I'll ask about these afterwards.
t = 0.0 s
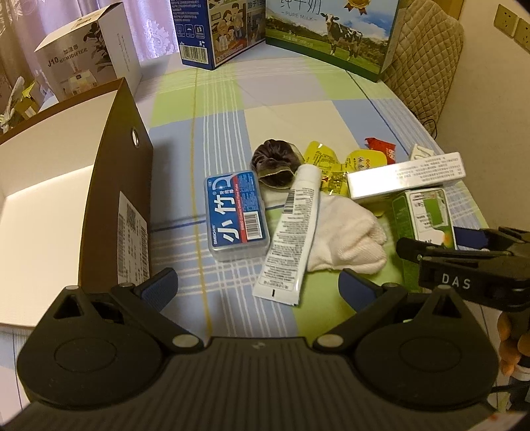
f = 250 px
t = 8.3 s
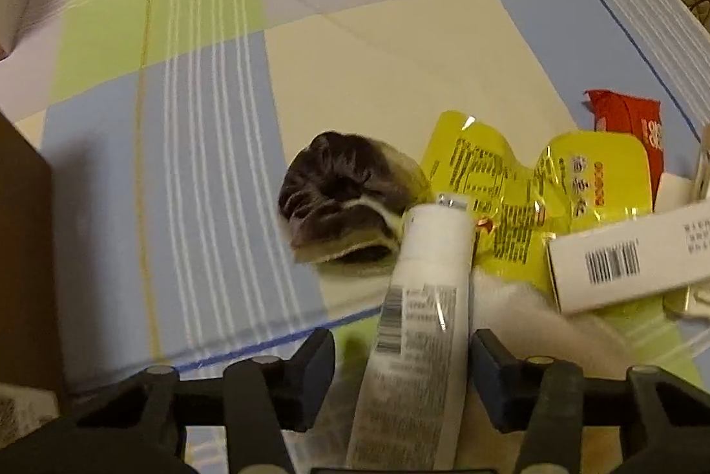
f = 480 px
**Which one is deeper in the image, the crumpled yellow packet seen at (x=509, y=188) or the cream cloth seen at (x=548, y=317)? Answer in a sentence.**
The farther one is the crumpled yellow packet.

